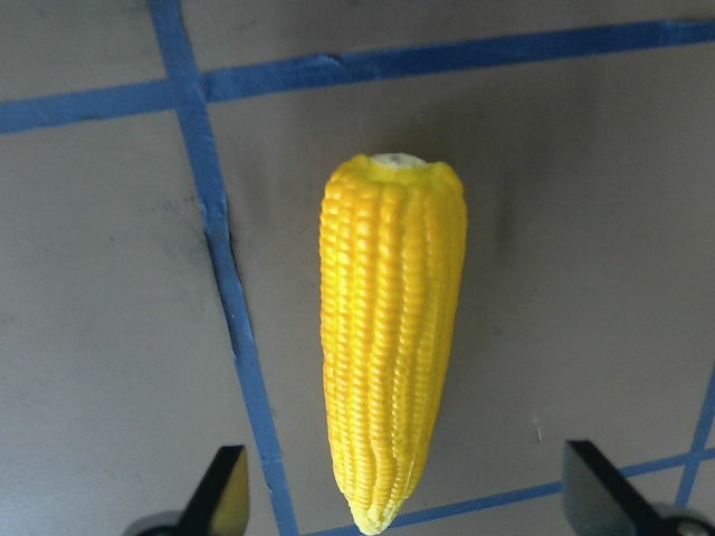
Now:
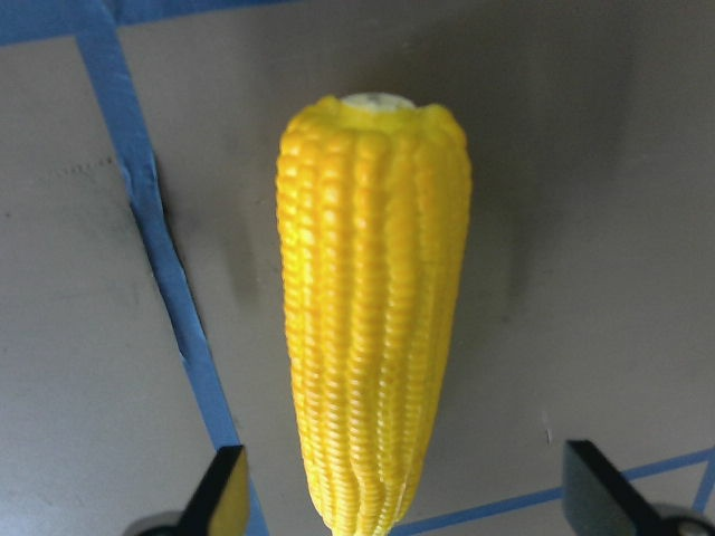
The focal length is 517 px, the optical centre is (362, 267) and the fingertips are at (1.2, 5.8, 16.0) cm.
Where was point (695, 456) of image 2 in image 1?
[674, 459]
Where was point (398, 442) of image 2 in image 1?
[408, 423]
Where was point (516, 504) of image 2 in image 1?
[513, 498]
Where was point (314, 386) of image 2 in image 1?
[343, 375]
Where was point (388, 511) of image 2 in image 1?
[399, 486]
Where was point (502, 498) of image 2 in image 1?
[499, 492]
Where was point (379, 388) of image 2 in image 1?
[394, 376]
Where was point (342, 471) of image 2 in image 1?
[363, 447]
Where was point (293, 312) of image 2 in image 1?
[329, 316]
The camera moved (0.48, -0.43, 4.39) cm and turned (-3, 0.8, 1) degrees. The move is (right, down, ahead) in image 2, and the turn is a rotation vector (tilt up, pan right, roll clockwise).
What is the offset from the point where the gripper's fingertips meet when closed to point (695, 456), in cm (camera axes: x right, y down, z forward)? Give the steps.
In image 1: (674, 459)
Lens distortion: small
Corrected for the turn = (674, 459) rotated by (3, -0.8, -1) degrees = (662, 422)
Shift in y = 422 - 456 = -34 px
Pixels from centre = 422 - 267 = 155 px
Depth = (focal length · move down - pixels from centre · move ahead) / shift = (517 · (-0.43) - 155 · 4.39) / (-34) = (-222.31 - 680.45) / (-34) = -902.76 / (-34) = 26.6 cm
Right of the camera ≈ 17.3 cm
Down from the camera ≈ 9.8 cm
Offset = (right, down, depth) - fingertips = (17.3, 9.8, 26.6) - (1.2, 5.8, 16.0) = (16.1, 4.0, 10.6) cm
Between the fingers? no
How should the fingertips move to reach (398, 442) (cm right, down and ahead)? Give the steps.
In image 1: (408, 423)
Lens distortion: small
Corrected for the turn = (408, 423) rotated by (3, -0.8, -1) degrees = (403, 393)
Shift in y = 393 - 442 = -49 px
Pixels from centre = 393 - 267 = 126 px
Depth = (focal length · move down - pixels from centre · move ahead) / shift = (517 · (-0.43) - 126 · 4.39) / (-49) = (-222.31 - 553.14) / (-49) = -775.45 / (-49) = 15.8 cm
Right of the camera = (x - centre x) · depth / focal length = (398 - 362) · 15.8 / 517 = 1.1 cm
Down from the camera = (y - centre y) · depth / focal length = (442 - 267) · 15.8 / 517 = 5.3 cm
Offset = (right, down, depth) - fingertips = (1.1, 5.3, 15.8) - (1.2, 5.8, 16.0) = (-0.1, -0.5, -0.2) cm
Between the fingers? yes
